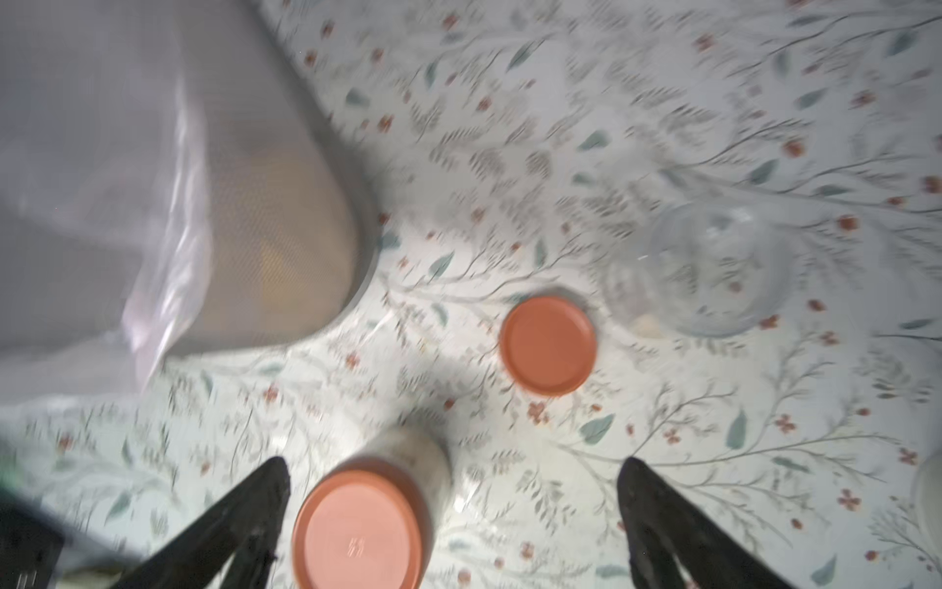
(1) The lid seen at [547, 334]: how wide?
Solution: 81 mm
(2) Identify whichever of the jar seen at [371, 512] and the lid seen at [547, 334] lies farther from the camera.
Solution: the lid
